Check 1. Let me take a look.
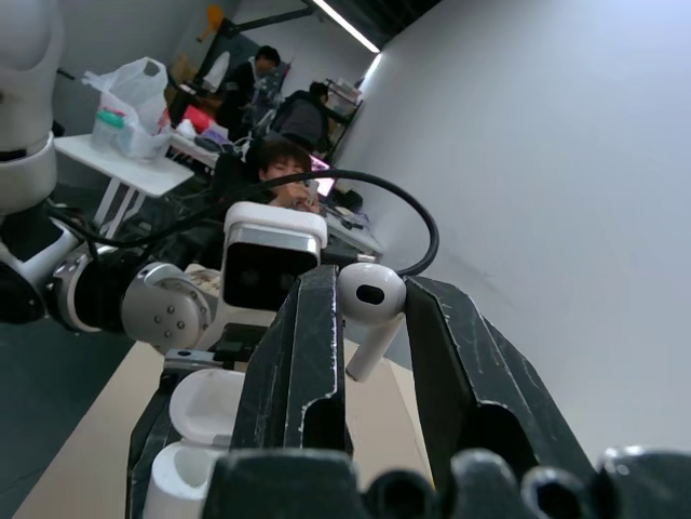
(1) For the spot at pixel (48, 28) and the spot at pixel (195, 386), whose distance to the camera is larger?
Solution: The spot at pixel (48, 28).
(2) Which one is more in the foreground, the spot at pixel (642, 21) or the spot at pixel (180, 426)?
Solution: The spot at pixel (180, 426).
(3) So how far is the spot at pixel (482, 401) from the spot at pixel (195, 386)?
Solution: 4 in.
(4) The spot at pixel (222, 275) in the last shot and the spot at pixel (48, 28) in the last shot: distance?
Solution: 6 in.
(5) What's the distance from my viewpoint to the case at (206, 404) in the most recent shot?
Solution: 5 in.
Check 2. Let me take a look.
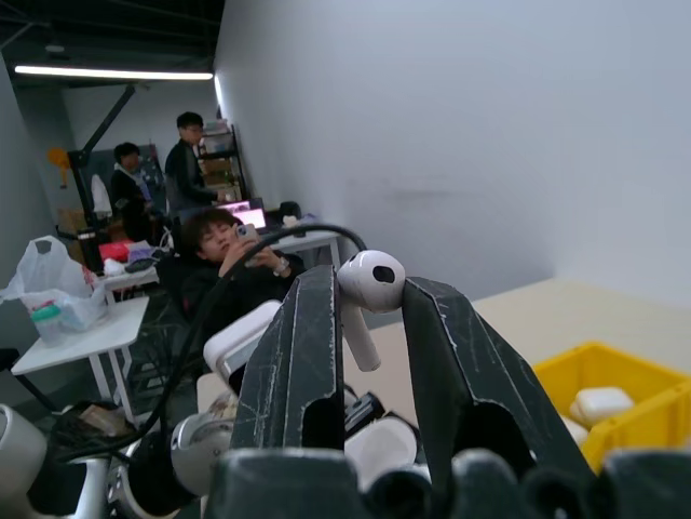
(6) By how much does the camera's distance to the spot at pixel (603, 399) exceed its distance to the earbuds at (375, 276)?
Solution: 13 in.
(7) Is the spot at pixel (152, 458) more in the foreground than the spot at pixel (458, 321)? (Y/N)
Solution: N.
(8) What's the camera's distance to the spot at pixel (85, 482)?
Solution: 13 in.
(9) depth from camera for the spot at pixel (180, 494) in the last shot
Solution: 13 in.
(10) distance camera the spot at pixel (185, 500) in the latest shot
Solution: 13 in.
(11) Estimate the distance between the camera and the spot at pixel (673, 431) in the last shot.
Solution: 14 in.
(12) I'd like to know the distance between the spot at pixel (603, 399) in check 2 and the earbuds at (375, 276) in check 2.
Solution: 17 in.
